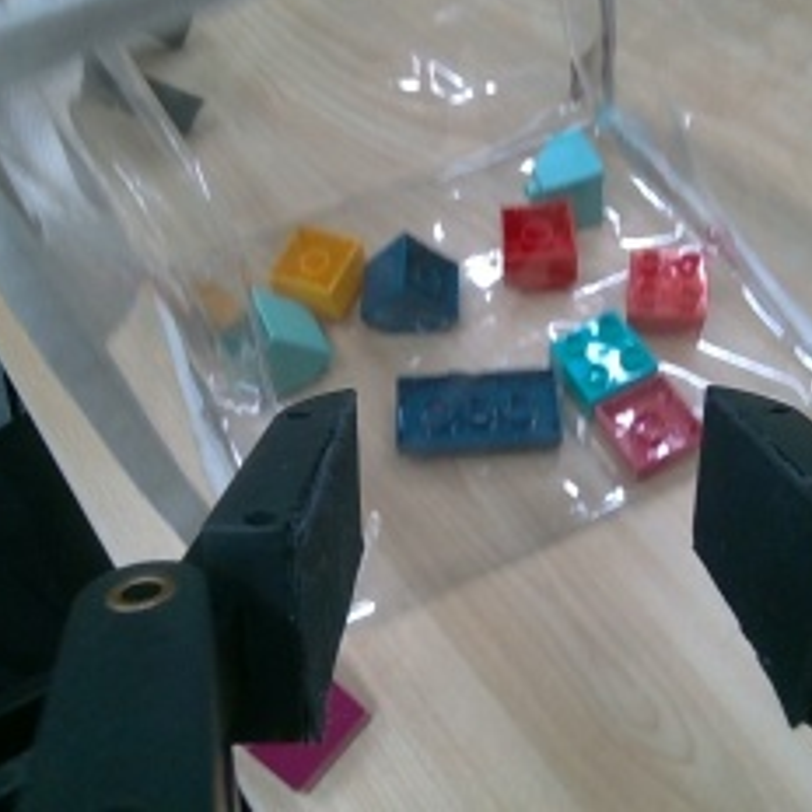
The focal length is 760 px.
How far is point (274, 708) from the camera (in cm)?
7.2
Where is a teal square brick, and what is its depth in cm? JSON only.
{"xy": [607, 362], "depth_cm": 29.5}
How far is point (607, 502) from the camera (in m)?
0.285
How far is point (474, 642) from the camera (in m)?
0.262
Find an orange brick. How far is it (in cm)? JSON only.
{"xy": [323, 260], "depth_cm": 32.8}
